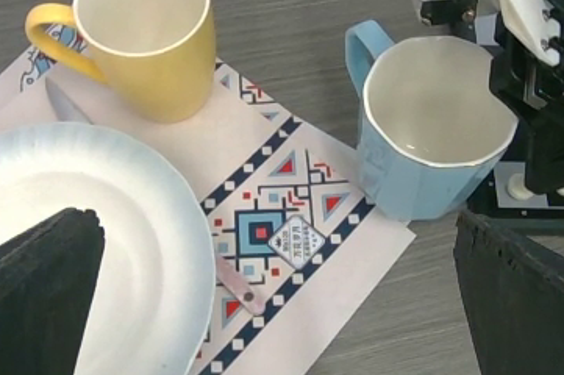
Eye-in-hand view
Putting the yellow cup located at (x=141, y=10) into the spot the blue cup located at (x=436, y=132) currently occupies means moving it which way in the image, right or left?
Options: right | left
right

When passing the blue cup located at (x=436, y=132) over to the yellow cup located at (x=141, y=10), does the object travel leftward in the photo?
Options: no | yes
yes

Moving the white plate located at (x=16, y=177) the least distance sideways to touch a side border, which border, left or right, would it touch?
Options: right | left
left

